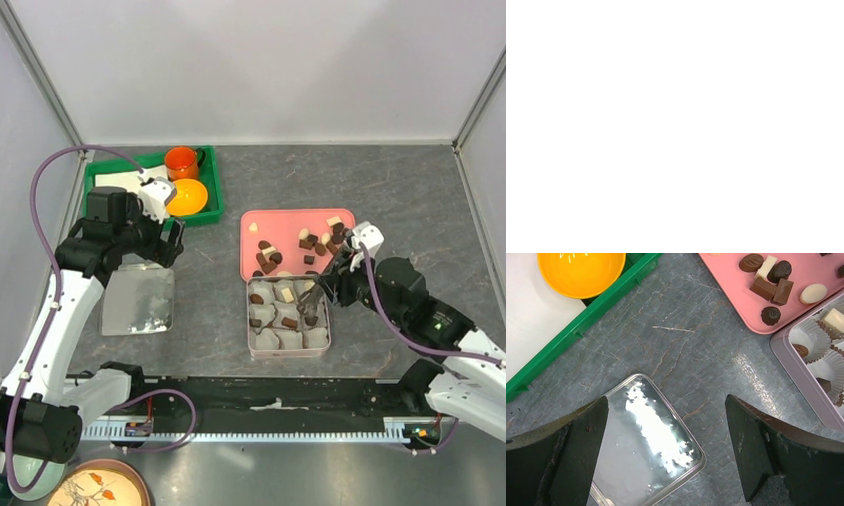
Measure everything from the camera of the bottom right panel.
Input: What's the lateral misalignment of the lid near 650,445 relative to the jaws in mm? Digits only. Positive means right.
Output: -29
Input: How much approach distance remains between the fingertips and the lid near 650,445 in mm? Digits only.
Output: 53
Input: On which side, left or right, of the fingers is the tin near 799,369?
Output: right
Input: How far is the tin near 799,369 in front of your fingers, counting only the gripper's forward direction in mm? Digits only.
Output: 115
